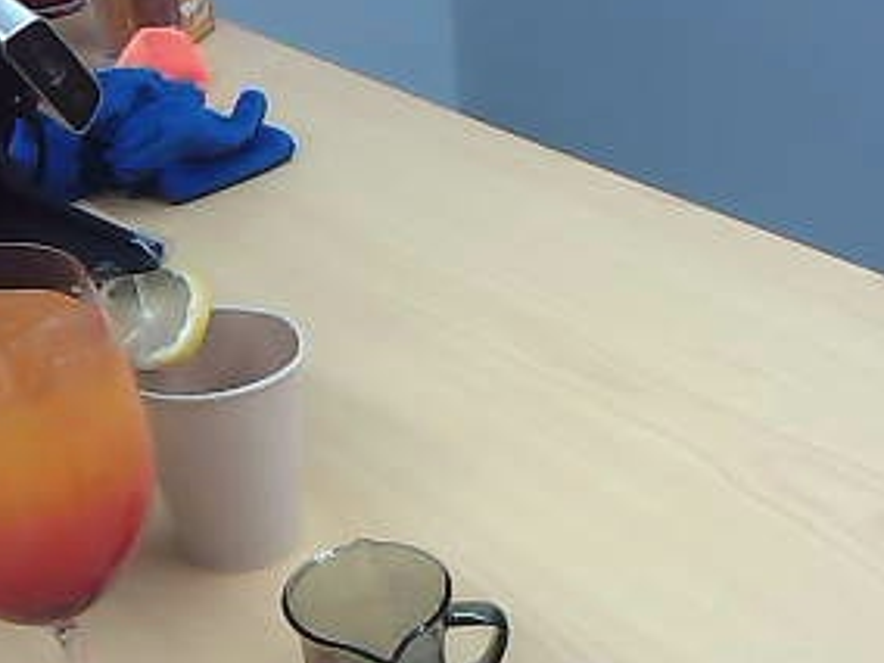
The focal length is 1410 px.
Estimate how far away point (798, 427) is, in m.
0.683
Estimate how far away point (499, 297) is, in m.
0.797
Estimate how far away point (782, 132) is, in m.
2.022
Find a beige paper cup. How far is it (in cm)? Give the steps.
Pixel: (219, 437)
Edge pixels: (210, 567), (229, 306)
Size in pixels = √((229 - 210)² + (567 - 306)²) = 262 px
Actual size ≈ 11.0 cm
Distance = focal length × actual size / size in pixels = 1410 × 11.0 / 262 = 59.2 cm
